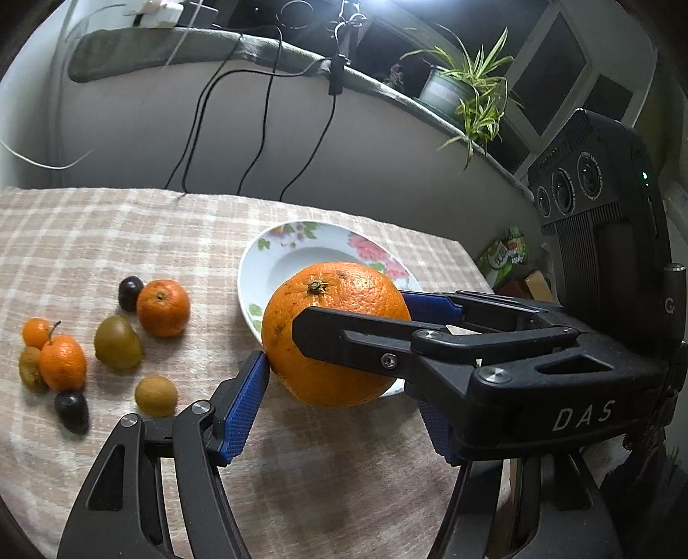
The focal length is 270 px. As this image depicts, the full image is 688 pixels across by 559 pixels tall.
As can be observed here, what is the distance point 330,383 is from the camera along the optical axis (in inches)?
3.89

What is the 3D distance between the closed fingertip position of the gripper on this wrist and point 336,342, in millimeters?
46

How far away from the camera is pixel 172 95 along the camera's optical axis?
252 mm

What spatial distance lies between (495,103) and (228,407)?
23.02 inches

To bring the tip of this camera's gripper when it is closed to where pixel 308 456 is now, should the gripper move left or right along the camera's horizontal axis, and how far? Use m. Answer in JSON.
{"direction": "left", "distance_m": 0.019}

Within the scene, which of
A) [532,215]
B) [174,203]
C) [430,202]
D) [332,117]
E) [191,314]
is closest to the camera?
[191,314]

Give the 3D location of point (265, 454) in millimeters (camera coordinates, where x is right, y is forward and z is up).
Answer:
(-45, 134, -103)

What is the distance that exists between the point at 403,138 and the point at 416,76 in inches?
31.99

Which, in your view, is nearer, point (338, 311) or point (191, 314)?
point (338, 311)

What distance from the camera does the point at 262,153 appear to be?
15.20 inches

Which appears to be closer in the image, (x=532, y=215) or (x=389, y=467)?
(x=389, y=467)

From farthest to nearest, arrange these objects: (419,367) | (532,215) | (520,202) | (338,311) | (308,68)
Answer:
1. (532,215)
2. (520,202)
3. (308,68)
4. (338,311)
5. (419,367)

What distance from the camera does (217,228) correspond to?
0.244 metres

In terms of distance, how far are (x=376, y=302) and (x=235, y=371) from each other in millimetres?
116

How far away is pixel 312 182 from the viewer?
0.458 meters

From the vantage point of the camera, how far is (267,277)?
0.207 m

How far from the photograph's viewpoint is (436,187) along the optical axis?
1.782 ft

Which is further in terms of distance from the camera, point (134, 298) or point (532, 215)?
point (532, 215)

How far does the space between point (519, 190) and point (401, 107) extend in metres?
0.483

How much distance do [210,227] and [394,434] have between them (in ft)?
0.826

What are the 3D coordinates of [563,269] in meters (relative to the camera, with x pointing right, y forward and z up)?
(0.113, 0.097, 0.008)

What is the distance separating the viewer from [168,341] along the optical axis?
154mm

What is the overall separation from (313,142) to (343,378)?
1.342ft

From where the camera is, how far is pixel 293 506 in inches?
4.57

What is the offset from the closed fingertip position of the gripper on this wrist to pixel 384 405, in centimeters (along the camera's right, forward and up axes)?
(3.6, 6.2, -6.0)

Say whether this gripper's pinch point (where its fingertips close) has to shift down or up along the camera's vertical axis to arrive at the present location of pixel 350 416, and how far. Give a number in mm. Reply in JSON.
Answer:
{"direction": "down", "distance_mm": 60}

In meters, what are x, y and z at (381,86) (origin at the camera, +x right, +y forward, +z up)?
(0.070, 0.341, 0.327)
